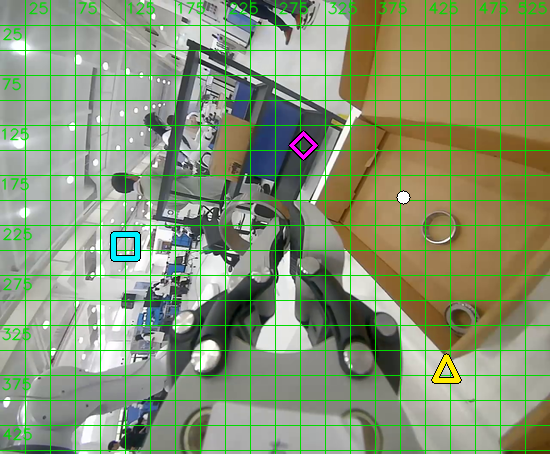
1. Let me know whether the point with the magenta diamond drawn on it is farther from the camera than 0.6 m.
yep
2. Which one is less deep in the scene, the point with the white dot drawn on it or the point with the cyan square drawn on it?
the point with the white dot drawn on it
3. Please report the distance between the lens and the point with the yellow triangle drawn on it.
0.25 m
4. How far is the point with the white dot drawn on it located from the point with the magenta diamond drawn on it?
1.07 m
